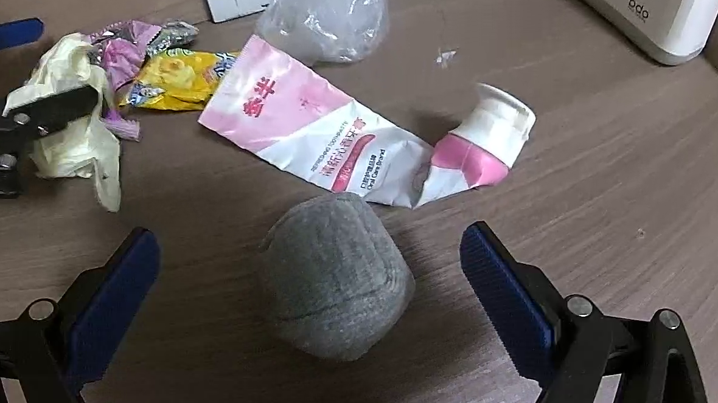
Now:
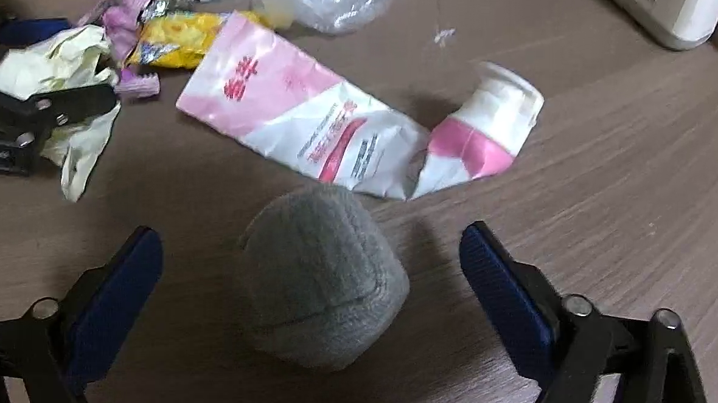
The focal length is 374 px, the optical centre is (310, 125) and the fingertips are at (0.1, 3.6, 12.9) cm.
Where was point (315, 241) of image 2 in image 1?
[332, 241]
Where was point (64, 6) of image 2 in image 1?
[83, 24]
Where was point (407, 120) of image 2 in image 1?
[412, 136]
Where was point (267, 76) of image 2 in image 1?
[283, 95]
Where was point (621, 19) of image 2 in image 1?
[615, 37]
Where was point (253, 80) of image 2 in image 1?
[270, 98]
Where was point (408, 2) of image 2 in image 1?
[412, 25]
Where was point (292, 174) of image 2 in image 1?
[308, 185]
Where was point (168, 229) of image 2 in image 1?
[193, 235]
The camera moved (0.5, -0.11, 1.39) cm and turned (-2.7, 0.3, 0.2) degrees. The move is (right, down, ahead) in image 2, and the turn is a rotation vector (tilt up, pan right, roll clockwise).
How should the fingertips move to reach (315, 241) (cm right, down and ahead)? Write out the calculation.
Same point in image 1: (332, 241)
Lens distortion: small
Without the rotation = (332, 241) rotated by (2.7, -0.3, -0.2) degrees = (330, 222)
Disparity in y = 222 - 241 = -19 px
Pixels from centre = 222 - 125 = 97 px
Depth = (focal length · move down - pixels from centre · move ahead) / disparity = (374 · (-0.11) - 97 · 1.39) / (-19) = (-41.14 - 134.83) / (-19) = -175.97 / (-19) = 9.3 cm
Right of the camera = (x - centre x) · depth / focal length = (315 - 310) · 9.3 / 374 = 0.1 cm
Down from the camera = (y - centre y) · depth / focal length = (241 - 125) · 9.3 / 374 = 2.9 cm
From the fingertips = (right, down, depth) - fingertips = (0.1, 2.9, 9.3) - (0.1, 3.6, 12.9) = (0.0, -0.7, -3.6) cm
Would the fingertips close on that exact spot? maybe
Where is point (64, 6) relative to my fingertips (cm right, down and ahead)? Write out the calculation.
Same point in image 1: (83, 24)
Lens distortion: too large to triangulate
Depth by eye ≈ 21.8 cm
Right of the camera ≈ -17.9 cm
Down from the camera ≈ -8.6 cm
From the fingertips = (right, down, depth) - fingertips = (-17.9, -8.6, 21.8) - (0.1, 3.6, 12.9) = (-18.0, -12.2, 8.9) cm
Would the fingertips close on that exact spot? no
